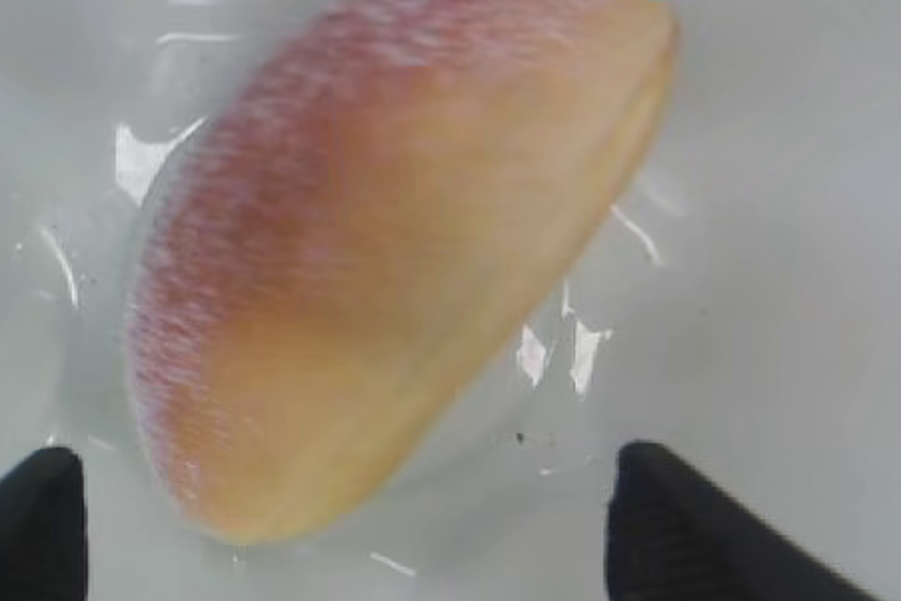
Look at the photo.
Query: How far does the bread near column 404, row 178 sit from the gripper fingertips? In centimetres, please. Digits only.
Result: 4.6
